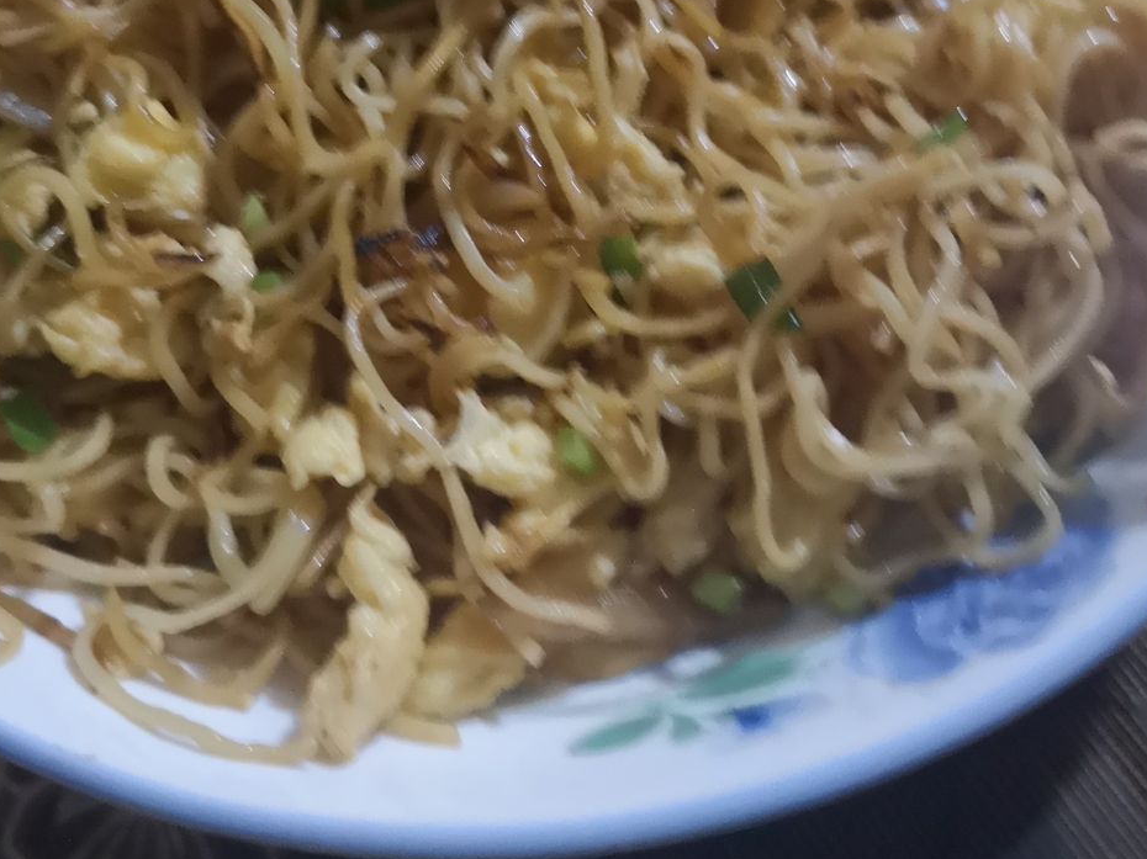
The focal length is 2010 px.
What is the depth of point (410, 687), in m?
0.32
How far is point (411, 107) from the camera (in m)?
0.35
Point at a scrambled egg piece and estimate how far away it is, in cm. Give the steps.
Location: (368, 639)
Opposite edges: (342, 761), (389, 519)
Span in the image = sqrt((389 - 342)**2 + (761 - 519)**2) = 247 px
True span ~ 3.9 cm
Distance from the camera = focal length * true span / span in the image = 2010 * 3.9 / 247 = 31.7 cm
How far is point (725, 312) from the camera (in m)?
0.34
